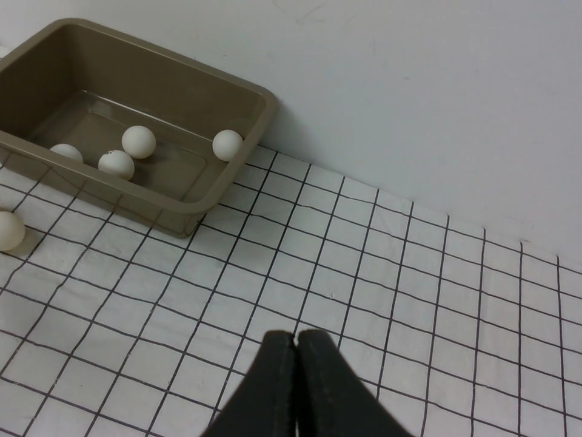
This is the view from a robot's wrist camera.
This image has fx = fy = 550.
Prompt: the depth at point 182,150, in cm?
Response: 70.9 cm

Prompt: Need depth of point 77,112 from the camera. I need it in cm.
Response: 71.8 cm

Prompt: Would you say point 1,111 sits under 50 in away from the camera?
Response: yes

